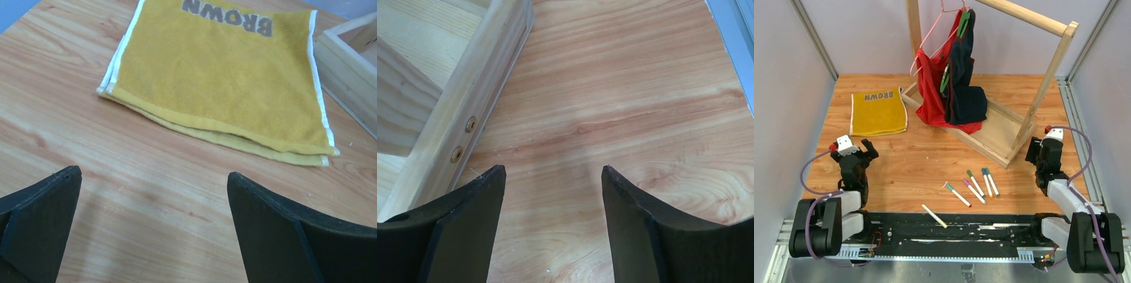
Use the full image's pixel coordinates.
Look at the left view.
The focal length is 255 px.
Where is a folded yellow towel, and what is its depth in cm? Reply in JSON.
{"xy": [219, 77], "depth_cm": 30.1}
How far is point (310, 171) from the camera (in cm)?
26.9
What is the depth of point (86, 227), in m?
0.200
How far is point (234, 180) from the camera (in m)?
0.136
